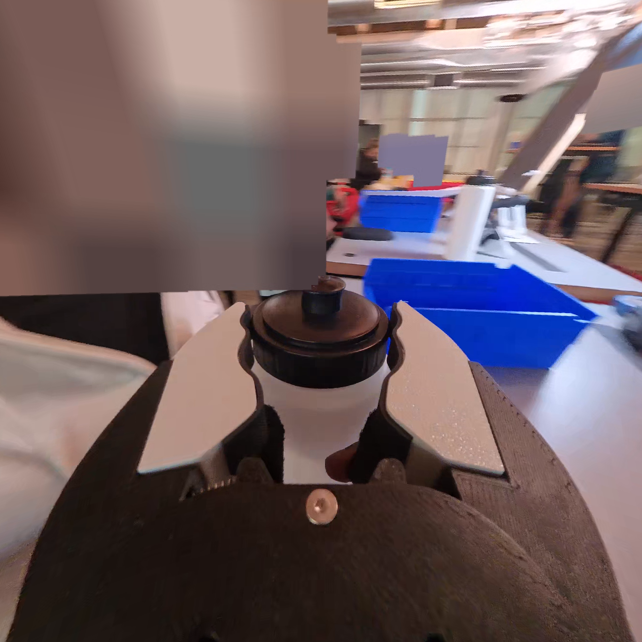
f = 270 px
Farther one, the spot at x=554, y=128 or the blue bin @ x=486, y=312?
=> The spot at x=554, y=128
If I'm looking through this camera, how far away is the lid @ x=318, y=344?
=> 10.7 centimeters
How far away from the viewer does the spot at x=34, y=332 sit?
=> 18.1 centimeters
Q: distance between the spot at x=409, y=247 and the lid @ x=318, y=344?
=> 84.8 centimeters
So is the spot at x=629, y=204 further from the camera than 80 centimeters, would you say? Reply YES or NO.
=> YES
